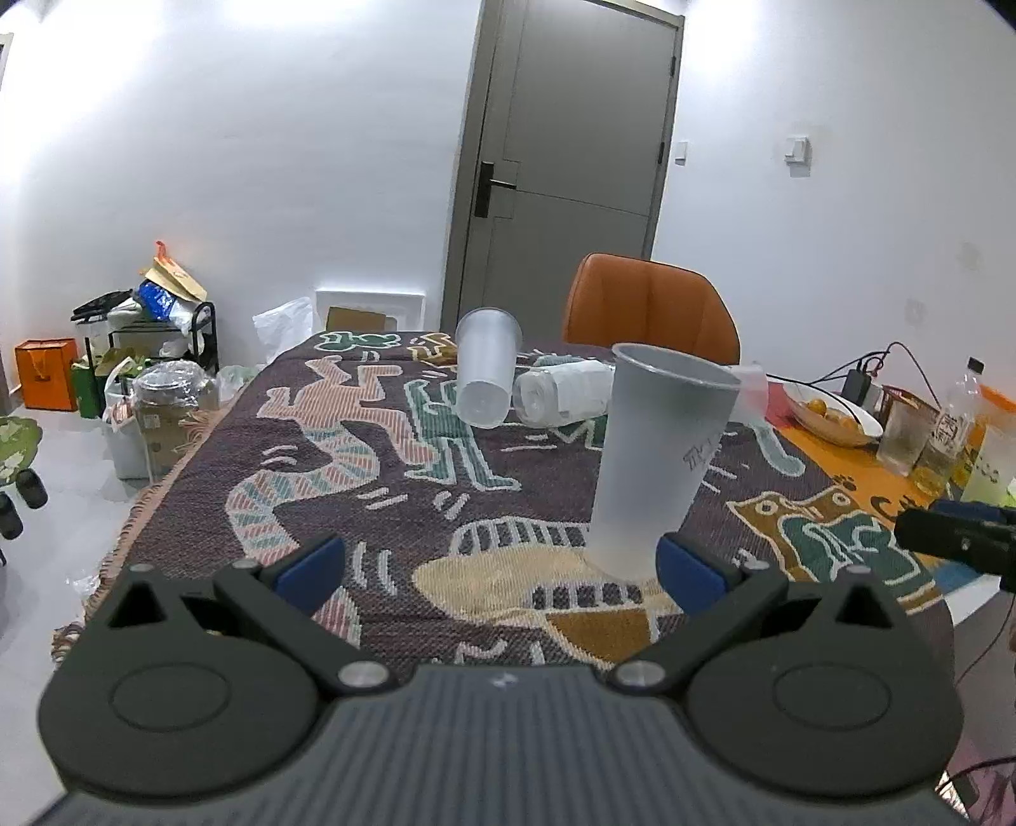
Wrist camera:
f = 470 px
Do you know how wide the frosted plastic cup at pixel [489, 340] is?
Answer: 5.7 centimetres.
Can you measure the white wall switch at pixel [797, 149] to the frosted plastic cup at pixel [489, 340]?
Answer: 117.9 centimetres.
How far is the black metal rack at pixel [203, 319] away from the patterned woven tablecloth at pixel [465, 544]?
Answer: 174.9 centimetres.
